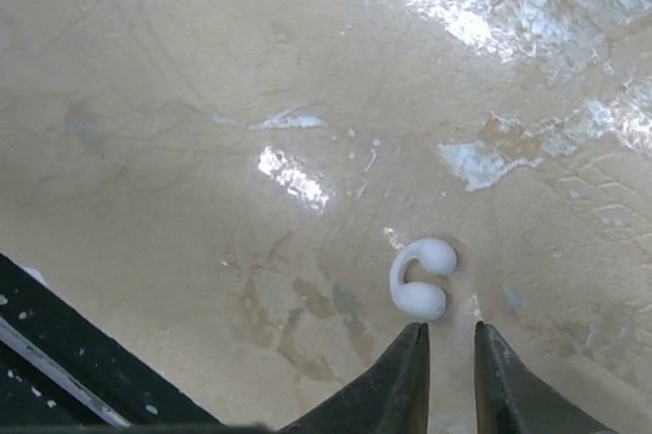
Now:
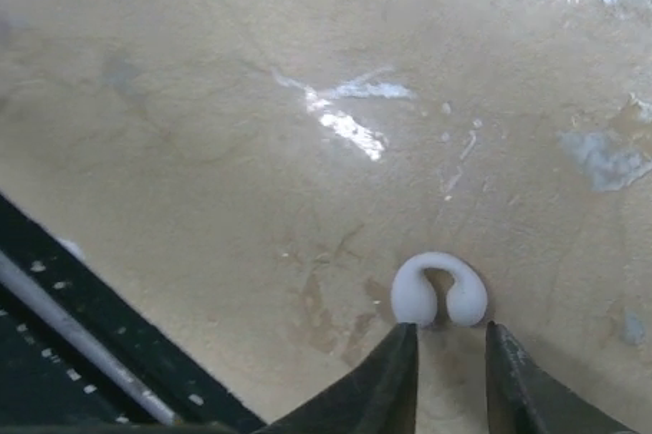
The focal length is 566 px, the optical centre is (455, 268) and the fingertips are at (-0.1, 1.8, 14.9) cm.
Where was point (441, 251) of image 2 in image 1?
[354, 249]
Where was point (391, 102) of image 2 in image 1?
[308, 130]
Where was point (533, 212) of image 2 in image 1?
[425, 211]
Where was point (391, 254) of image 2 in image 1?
[314, 255]
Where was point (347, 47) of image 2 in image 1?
[270, 89]
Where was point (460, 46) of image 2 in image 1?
[359, 83]
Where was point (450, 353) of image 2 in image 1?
[368, 335]
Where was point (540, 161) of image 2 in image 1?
[427, 168]
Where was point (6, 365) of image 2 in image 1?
out of view
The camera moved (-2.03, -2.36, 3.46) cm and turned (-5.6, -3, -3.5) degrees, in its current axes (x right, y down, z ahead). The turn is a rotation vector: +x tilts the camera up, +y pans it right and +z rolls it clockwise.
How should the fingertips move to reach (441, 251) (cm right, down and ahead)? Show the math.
Match in image 1: (354, 249)
Lens distortion: small
With the camera's turn undone = (354, 249) rotated by (5.6, 3, 3.5) degrees = (387, 188)
Parallax in y = 188 − 251 = -63 px
Pixels from centre = 188 − 268 = -80 px
Depth = (focal length × move down − pixels from centre × move ahead) ÷ parallax = (566 × (-2.36) − (-80) × 3.46) ÷ (-63) = (-1335.76 − (-276.8)) ÷ (-63) = -1058.96 ÷ (-63) = 16.8 cm
Right of the camera = (x − centre x) × depth ÷ focal length = (441 − 455) × 16.8 ÷ 566 = -0.4 cm
Down from the camera = (y − centre y) × depth ÷ focal length = (251 − 268) × 16.8 ÷ 566 = -0.5 cm
Offset = (right, down, depth) − fingertips = (-0.4, -0.5, 16.8) − (-0.1, 1.8, 14.9) = (-0.3, -2.3, 1.9) cm
Would the fingertips close on that exact spot? no
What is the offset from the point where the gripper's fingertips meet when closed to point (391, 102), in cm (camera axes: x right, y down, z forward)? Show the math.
Match in image 1: (308, 130)
Lens distortion: small
With the camera's turn undone = (308, 130) rotated by (5.6, 3, 3.5) degrees = (346, 64)
Parallax in x = 346 − 391 = -45 px
Pixels from centre = 346 − 455 = -109 px
Depth = (focal length × move right − pixels from centre × move ahead) ÷ parallax = (566 × (-2.03) − (-109) × 3.46) ÷ (-45) = (-1148.98 − (-377.14)) ÷ (-45) = -771.84 ÷ (-45) = 17.2 cm
Right of the camera = (x − centre x) × depth ÷ focal length = (391 − 455) × 17.2 ÷ 566 = -1.9 cm
Down from the camera = (y − centre y) × depth ÷ focal length = (102 − 268) × 17.2 ÷ 566 = -5.0 cm
Offset = (right, down, depth) − fingertips = (-1.9, -5.0, 17.2) − (-0.1, 1.8, 14.9) = (-1.8, -6.8, 2.3) cm
Would the fingertips close on that exact spot? no
